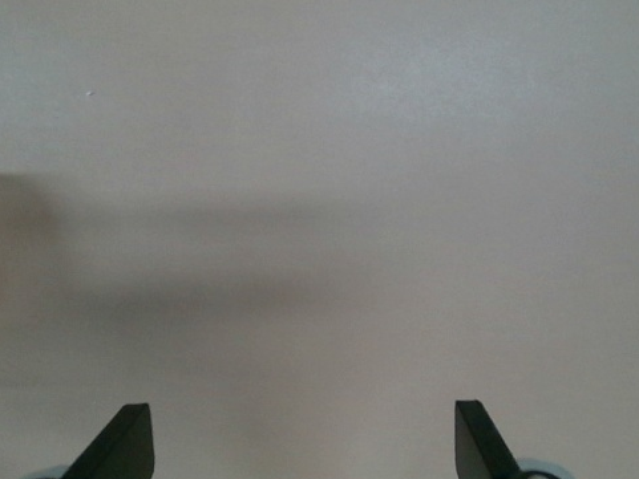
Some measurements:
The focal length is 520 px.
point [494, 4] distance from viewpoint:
52 cm
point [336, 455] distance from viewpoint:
64 cm
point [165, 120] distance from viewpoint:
57 cm
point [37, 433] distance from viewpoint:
66 cm
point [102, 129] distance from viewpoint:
57 cm
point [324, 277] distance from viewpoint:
59 cm
